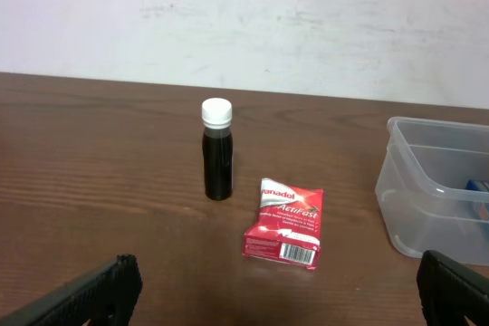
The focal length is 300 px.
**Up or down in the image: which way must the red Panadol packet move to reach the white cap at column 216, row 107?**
Up.

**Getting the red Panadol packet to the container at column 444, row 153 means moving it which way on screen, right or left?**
Right.

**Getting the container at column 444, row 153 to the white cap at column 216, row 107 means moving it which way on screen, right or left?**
Left.

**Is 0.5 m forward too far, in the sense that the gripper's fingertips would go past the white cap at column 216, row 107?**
Yep.

